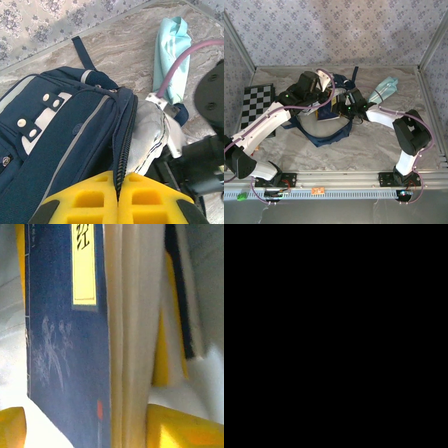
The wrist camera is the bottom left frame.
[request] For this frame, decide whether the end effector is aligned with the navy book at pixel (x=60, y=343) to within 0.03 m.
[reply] Yes
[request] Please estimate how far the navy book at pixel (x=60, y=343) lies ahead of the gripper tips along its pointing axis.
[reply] Approximately 1.5 in
